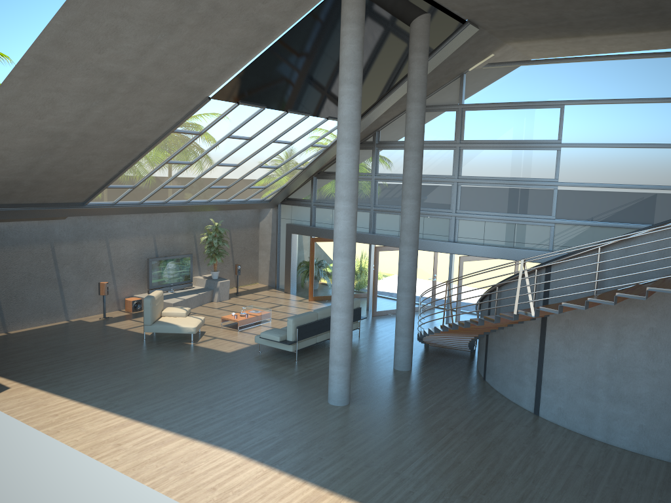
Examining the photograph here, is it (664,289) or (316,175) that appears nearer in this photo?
(664,289)

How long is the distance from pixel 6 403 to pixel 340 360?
5509mm

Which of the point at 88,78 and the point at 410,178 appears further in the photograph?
the point at 410,178

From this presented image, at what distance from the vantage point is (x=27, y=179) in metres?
11.3

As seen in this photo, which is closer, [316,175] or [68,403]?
[68,403]

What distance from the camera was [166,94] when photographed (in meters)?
10.3

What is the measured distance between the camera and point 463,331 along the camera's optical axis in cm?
1055

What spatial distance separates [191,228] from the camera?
17.7m

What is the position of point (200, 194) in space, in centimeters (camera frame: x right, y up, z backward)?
(-366, 156, -1577)

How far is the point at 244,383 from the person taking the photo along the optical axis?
423 inches

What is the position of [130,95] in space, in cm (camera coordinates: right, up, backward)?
(-349, 264, -986)

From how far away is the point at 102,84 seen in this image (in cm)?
923

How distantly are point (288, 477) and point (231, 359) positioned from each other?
4.89 metres

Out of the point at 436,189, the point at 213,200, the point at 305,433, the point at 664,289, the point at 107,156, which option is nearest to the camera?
the point at 664,289

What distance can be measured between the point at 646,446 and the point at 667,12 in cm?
790

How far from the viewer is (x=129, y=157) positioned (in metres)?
12.1

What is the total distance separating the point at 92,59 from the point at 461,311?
402 inches

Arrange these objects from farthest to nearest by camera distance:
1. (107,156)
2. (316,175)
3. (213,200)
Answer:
(316,175)
(213,200)
(107,156)

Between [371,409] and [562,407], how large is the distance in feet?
10.0

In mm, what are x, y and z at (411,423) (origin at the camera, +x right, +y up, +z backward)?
(1205, -2740, -9255)

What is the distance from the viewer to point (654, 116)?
12598 mm

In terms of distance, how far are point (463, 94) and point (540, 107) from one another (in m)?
1.95

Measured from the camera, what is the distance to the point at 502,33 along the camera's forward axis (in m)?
12.8
